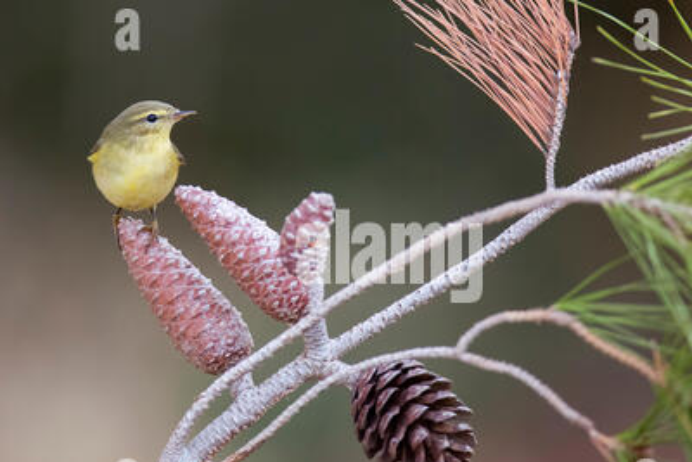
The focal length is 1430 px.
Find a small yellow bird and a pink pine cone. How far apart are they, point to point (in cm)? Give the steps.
Small yellow bird: at (139, 158), depth: about 65.6 cm
Pink pine cone: at (185, 301), depth: about 63.0 cm
Difference across the image: about 7.0 cm
Depth difference = 65.6 - 63.0 = 2.6 cm
Distance = sqrt(difference across the image^2 + depth difference^2) = sqrt(7.0^2 + 2.6^2) = 7.5 cm
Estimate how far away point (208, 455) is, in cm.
62.8
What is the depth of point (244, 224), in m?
0.632
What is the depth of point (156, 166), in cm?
66.2
